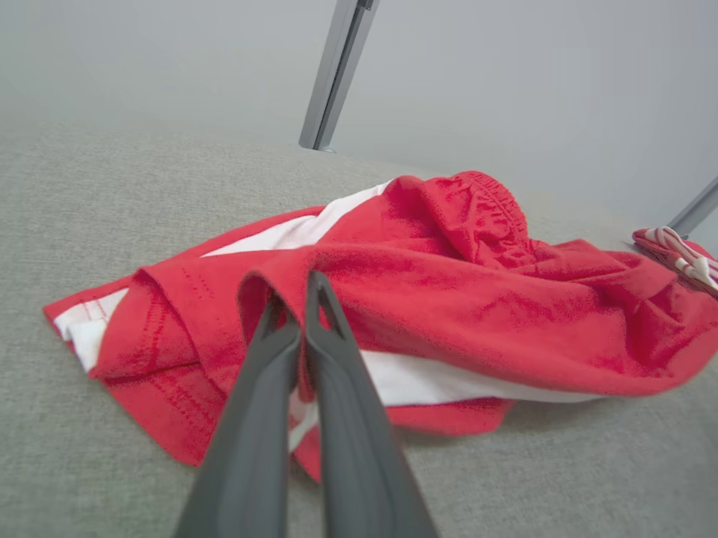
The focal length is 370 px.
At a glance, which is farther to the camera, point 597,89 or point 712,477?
point 597,89

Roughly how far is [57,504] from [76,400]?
1.29 inches

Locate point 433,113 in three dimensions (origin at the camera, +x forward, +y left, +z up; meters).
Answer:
(0.700, -0.139, 0.292)

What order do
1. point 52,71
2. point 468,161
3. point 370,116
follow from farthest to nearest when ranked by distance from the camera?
point 468,161 → point 370,116 → point 52,71

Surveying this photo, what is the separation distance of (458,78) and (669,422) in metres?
0.616

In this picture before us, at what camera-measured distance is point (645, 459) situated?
0.648ft

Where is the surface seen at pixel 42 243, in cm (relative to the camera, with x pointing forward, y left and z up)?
(15.8, 15.4, 1.2)

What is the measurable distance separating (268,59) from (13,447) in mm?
586

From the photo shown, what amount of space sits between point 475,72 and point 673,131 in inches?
20.78

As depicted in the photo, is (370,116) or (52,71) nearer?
(52,71)

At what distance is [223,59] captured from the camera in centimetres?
52.2

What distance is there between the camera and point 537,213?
1.276ft

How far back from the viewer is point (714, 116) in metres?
0.860

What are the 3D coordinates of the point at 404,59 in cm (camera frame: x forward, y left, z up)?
(61.8, -7.8, 35.5)

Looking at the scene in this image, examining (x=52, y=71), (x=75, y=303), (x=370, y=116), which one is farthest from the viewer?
(x=370, y=116)

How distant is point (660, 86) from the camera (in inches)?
30.30

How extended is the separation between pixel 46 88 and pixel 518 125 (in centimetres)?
83.4

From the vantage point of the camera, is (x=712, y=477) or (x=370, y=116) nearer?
(x=712, y=477)

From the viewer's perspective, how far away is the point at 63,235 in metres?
0.166

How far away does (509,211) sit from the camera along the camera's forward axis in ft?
0.879

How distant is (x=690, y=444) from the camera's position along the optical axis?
0.217m

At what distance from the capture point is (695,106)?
32.52 inches

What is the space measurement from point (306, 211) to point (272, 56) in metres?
0.440
